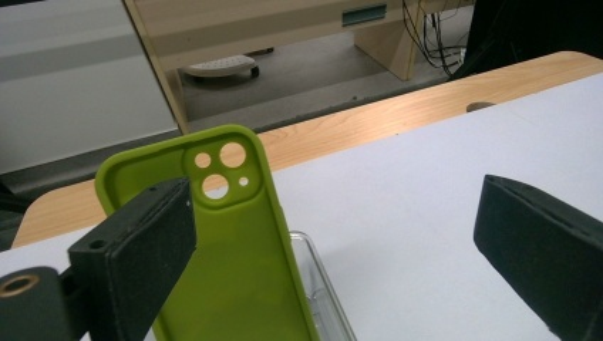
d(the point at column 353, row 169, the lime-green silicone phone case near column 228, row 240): 7.1 inches
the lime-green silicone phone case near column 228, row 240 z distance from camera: 6.1 inches
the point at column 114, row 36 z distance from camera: 41.6 inches
